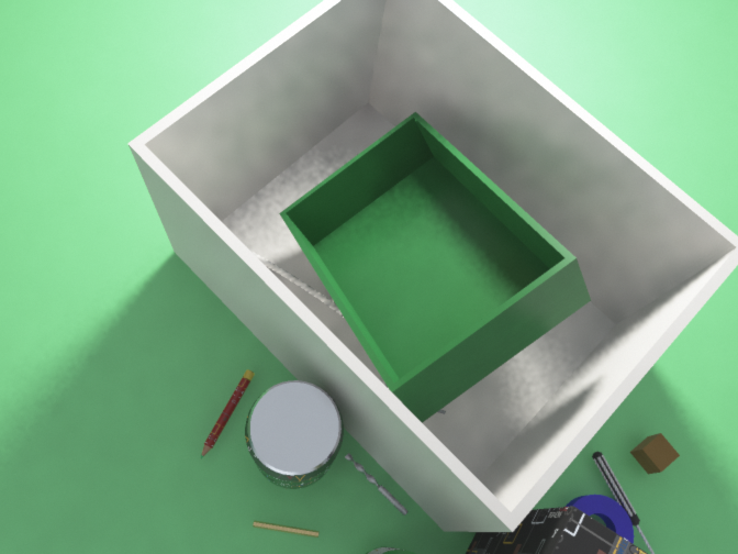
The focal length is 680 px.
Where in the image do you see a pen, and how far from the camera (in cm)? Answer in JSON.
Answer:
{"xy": [227, 411], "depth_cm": 66.9}

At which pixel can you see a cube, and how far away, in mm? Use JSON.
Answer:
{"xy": [655, 453], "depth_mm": 682}

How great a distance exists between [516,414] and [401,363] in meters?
0.170

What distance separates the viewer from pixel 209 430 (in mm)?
670

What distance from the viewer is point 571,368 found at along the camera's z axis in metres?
0.729

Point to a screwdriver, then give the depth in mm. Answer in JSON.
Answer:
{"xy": [618, 492], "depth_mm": 680}

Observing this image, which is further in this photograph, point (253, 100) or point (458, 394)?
point (253, 100)

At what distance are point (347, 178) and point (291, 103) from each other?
9.4cm

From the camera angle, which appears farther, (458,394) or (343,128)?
(343,128)

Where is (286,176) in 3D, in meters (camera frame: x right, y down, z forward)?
(-0.095, -0.114, 0.773)

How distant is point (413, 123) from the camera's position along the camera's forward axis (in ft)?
2.287

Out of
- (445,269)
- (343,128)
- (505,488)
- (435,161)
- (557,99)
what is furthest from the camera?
(343,128)

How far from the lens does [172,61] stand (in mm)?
815

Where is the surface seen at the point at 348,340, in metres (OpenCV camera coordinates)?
(-0.021, 0.066, 0.714)

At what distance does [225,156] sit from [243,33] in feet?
0.889

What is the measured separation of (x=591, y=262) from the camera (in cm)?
70.6

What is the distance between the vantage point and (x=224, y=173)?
0.667 metres

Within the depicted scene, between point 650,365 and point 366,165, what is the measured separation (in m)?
0.339

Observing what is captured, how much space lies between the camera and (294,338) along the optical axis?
557 millimetres

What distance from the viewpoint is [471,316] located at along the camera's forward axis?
0.604 m
